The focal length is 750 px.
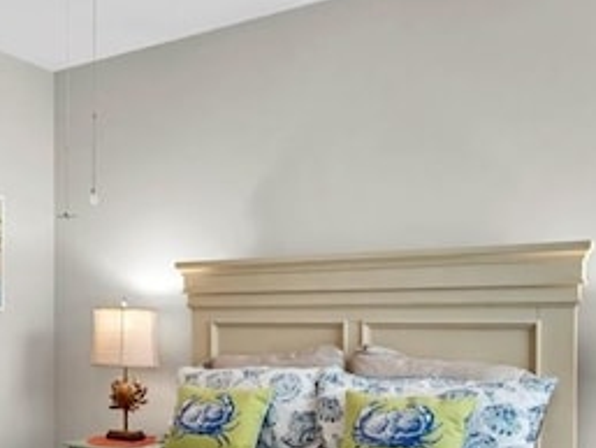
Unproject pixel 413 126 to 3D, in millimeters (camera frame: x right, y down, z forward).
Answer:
(473, -396, 3342)

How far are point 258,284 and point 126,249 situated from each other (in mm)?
938

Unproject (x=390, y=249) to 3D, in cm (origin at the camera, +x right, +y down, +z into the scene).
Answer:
(39, 12, 331)

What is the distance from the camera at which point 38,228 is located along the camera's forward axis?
13.7 ft

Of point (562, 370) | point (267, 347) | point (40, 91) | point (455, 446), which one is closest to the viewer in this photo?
point (455, 446)

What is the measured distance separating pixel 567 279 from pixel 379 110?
1104 mm

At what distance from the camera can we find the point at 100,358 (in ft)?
11.8

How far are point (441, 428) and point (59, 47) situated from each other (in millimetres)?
2890

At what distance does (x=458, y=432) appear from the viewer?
242cm

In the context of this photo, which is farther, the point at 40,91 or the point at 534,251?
the point at 40,91

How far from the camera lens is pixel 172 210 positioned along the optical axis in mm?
3893

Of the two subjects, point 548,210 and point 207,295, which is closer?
point 548,210

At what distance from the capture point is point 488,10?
3.26 m

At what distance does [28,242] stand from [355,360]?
6.86 ft

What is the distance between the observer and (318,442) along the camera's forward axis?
2.77 m

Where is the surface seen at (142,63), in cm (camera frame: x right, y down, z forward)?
(-85, -85, 410)

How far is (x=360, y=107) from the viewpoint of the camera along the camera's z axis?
11.4ft

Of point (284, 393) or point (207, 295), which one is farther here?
point (207, 295)

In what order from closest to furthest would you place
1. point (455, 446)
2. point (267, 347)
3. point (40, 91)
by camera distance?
point (455, 446), point (267, 347), point (40, 91)

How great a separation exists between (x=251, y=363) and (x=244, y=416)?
21.7 inches

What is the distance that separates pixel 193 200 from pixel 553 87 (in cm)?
172

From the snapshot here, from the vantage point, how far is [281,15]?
12.2 feet

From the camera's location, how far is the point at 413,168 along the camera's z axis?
3324 millimetres
